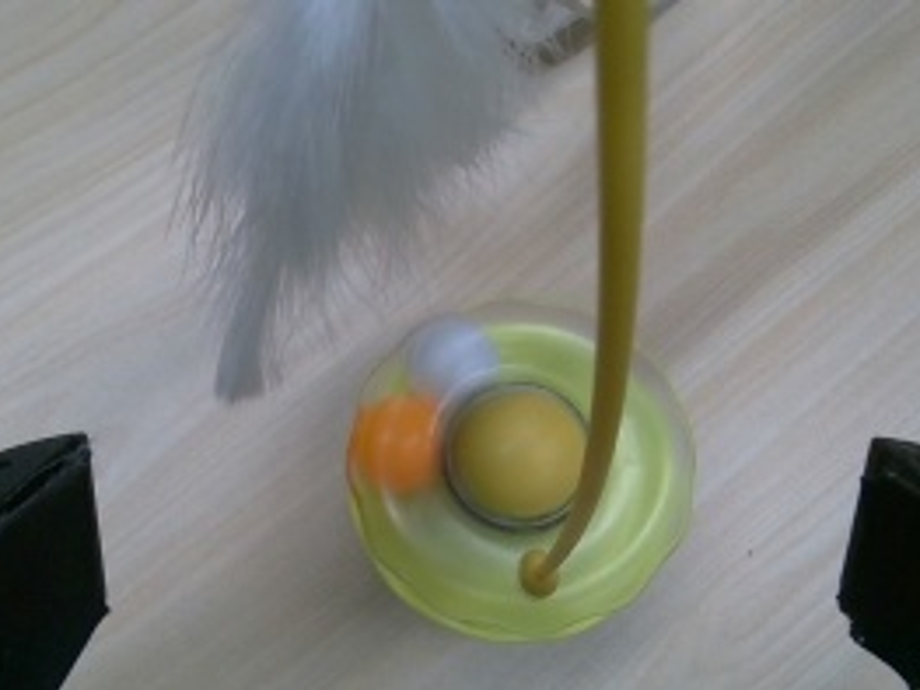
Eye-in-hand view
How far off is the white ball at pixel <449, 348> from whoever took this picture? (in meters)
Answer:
The camera is separated from the white ball at pixel <449, 348> by 0.191 m.
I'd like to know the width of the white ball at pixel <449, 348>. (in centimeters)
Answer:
The width of the white ball at pixel <449, 348> is 2.2 cm.
